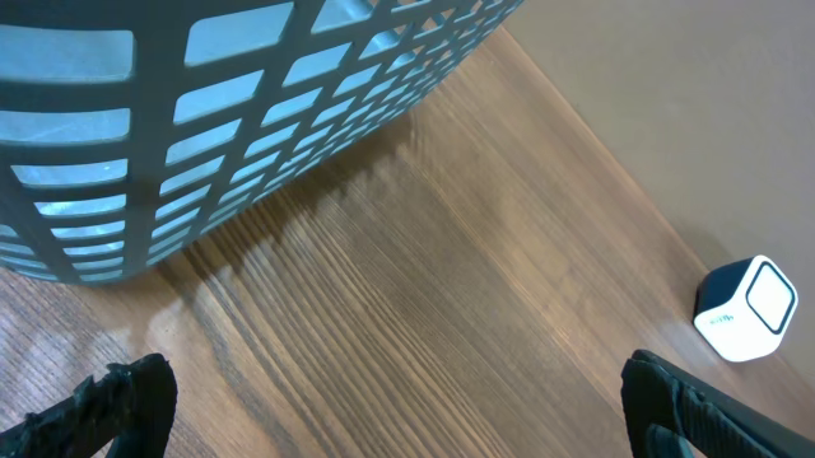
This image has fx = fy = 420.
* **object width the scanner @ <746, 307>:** 6 in
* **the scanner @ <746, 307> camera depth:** 21 in
